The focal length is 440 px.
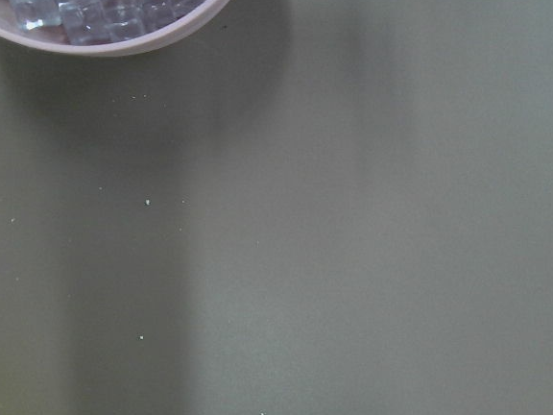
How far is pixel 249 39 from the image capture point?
0.308 m

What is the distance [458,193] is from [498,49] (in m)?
0.104

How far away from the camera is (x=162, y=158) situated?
1.031ft

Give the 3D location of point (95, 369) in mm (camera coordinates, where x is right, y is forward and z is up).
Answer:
(-134, 327, -119)

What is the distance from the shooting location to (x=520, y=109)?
1.030ft

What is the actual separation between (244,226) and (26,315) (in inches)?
6.82

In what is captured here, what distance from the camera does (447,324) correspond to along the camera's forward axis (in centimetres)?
32.6

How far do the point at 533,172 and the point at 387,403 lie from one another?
198 mm

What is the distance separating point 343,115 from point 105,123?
169 mm

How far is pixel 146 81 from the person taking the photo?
310 mm

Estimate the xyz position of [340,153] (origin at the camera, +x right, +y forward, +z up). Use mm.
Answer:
(45, 315, 39)

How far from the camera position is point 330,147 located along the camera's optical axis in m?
0.315

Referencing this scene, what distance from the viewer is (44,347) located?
325 mm

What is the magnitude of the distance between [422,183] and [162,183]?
0.185 m

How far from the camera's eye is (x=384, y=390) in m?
0.330

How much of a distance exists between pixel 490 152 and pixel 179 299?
24.6cm

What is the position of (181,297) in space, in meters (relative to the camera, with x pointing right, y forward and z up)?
(-0.069, 0.323, -0.065)

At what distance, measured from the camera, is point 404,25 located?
308mm
